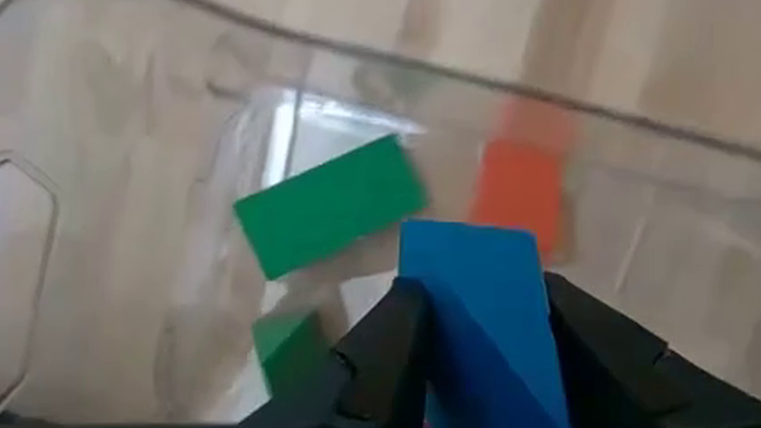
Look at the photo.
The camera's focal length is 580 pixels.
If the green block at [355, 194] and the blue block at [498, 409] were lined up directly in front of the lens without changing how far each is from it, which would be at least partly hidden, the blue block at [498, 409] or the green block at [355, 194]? the green block
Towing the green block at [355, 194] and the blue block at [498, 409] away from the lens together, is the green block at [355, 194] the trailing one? no
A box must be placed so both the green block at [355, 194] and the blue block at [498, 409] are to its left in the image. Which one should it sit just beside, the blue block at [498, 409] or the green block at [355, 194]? the blue block
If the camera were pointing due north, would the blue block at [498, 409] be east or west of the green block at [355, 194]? east
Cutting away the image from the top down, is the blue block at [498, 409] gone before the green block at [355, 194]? no
